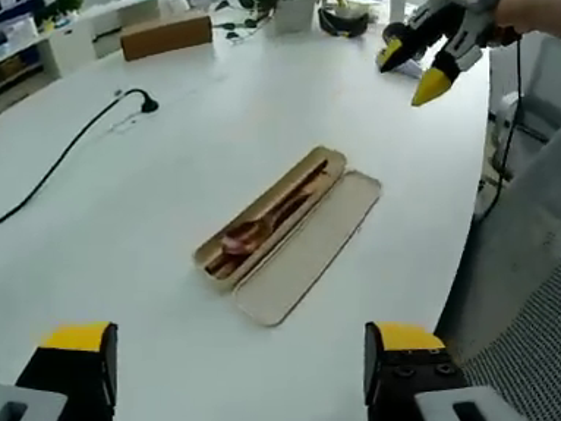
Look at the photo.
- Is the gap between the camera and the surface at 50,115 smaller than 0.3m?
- no
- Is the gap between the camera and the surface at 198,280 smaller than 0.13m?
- no
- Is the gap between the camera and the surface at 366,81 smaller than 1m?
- yes
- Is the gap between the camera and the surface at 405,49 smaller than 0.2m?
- no
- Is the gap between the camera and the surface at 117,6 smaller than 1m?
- no
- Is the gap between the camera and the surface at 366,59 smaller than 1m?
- yes
